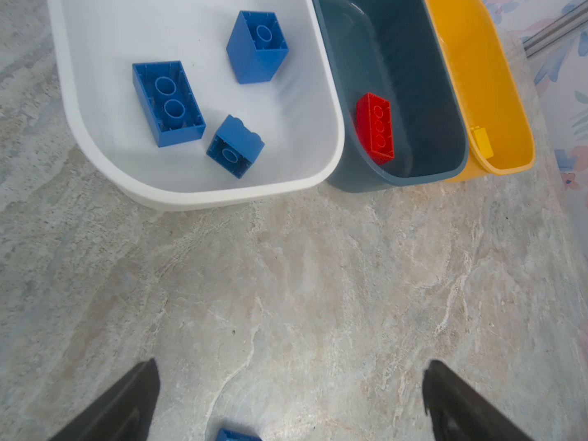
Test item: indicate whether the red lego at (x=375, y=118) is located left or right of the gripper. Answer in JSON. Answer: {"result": "right"}
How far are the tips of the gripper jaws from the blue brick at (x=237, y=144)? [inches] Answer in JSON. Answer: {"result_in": 5.7}
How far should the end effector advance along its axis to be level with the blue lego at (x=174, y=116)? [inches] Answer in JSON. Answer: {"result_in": 5.3}
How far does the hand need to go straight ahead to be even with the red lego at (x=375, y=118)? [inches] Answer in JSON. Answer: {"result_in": 9.4}
